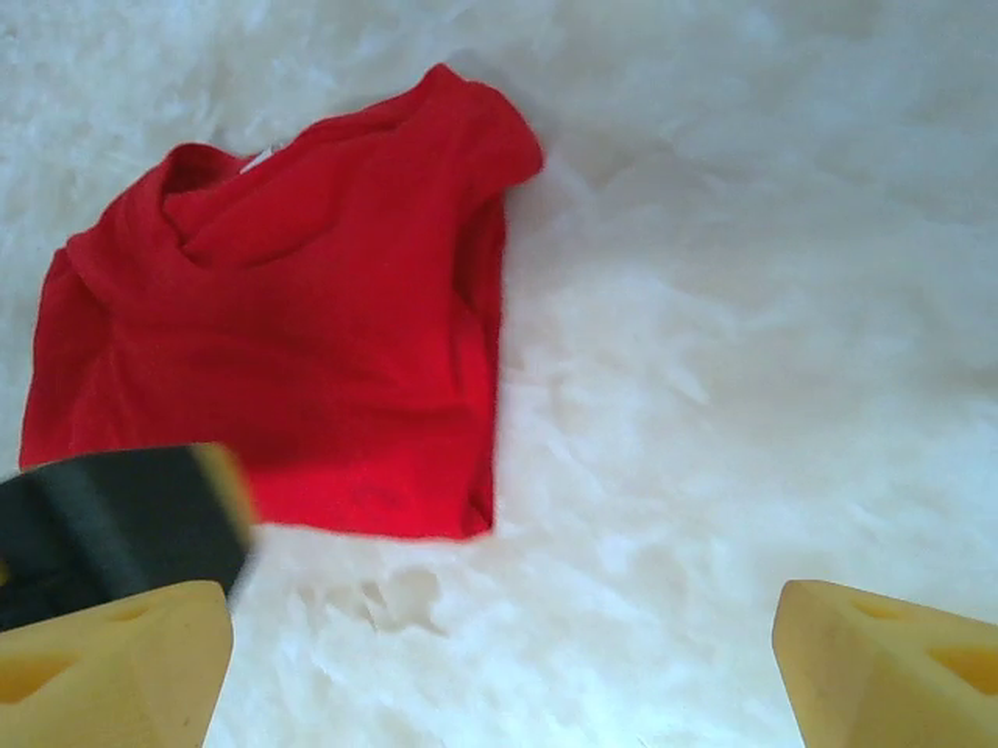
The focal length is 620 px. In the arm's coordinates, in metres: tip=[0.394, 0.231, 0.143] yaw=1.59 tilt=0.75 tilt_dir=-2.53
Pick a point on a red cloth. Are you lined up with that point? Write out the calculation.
Red cloth: at (297, 310)
Spot straight below the gripper: (677, 535)
Gap right in the image ~ -0.136 m
Gap up in the image ~ 0.086 m
Image right, in the arm's axes = (cos(yaw), sin(yaw)) = (cos(1.59), sin(1.59)) = (-0.019, 1.000)
Image up, in the arm's axes = (-sin(yaw), cos(yaw)) = (-1.000, -0.019)
Move = gap right * image right + gap up * image up = -0.136 * (-0.019, 1.000) + 0.086 * (-1.000, -0.019) = (-0.083, -0.138) m
Goal = tip + move = (0.394, 0.231) + (-0.083, -0.138) = (0.311, 0.093) m
Distance to move = sqrt((-0.083)**2 + (-0.138)**2) = 0.161 m
Lined up (within 0.02 m)? 0.161 >= 0.02, so no
